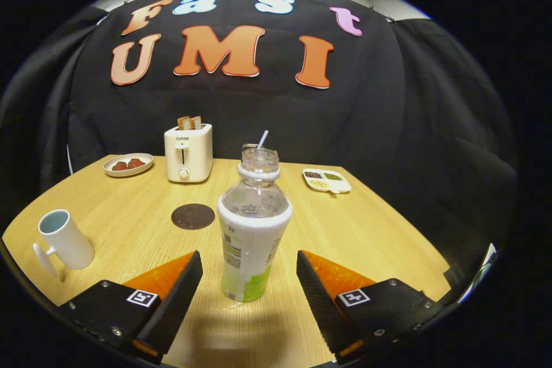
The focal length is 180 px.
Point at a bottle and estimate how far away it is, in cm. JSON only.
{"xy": [251, 234], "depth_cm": 12.1}
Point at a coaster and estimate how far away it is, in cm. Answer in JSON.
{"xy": [192, 216], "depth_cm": 33.9}
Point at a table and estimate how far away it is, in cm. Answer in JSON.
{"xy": [370, 234], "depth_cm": 31.4}
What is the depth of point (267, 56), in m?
0.564
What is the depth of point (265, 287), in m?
0.179
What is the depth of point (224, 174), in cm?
58.8
